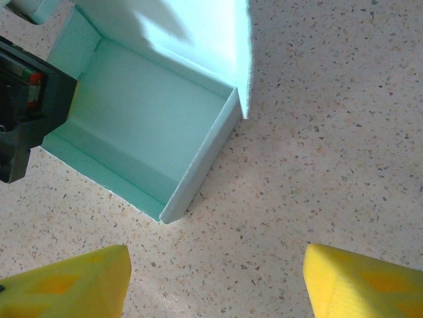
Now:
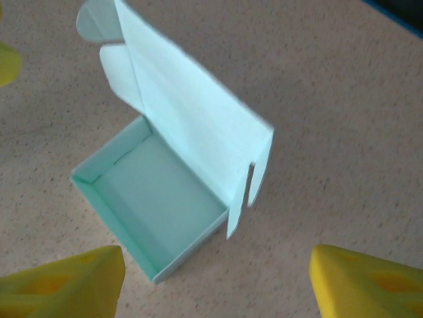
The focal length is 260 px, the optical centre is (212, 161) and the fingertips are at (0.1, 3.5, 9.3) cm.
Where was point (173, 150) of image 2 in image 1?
[140, 45]
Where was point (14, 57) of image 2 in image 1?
out of view
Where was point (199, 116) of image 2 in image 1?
out of view
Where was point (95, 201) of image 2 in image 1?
[73, 156]
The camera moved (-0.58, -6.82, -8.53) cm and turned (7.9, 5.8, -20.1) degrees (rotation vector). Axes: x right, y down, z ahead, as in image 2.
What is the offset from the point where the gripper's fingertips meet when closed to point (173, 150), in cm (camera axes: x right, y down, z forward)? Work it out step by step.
In image 1: (140, 45)
Lens distortion: small
With the camera's turn undone = (140, 45) rotated by (-7.9, -5.8, 20.1) degrees = (154, 62)
Parallax in y = 62 - 150 = -88 px
Pixels from centre = 62 - 161 = -99 px
Depth = (focal length * move down - pixels from centre * move ahead) / parallax = (260 * (-6.82) - (-99) * (-8.53)) / (-88) = (-1773.2 - 844.47) / (-88) = -2617.67 / (-88) = 29.7 cm
Right of the camera = (x - centre x) * depth / focal length = (173 - 212) * 29.7 / 260 = -4.5 cm
Down from the camera = (y - centre y) * depth / focal length = (150 - 161) * 29.7 / 260 = -1.3 cm
From the fingertips = (right, down, depth) - fingertips = (-4.5, -1.3, 29.7) - (0.1, 3.5, 9.3) = (-4.6, -4.8, 20.4) cm
Between the fingers? no
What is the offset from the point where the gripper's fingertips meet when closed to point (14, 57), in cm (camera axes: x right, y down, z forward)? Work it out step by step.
In image 1: out of view, so can't triangulate
Estimated depth ≈ 13.2 cm
Right of the camera ≈ -10.2 cm
Down from the camera ≈ -5.4 cm
From the fingertips = (right, down, depth) - fingertips = (-10.2, -5.4, 13.2) - (0.1, 3.5, 9.3) = (-10.3, -8.9, 3.9) cm
Between the fingers? no
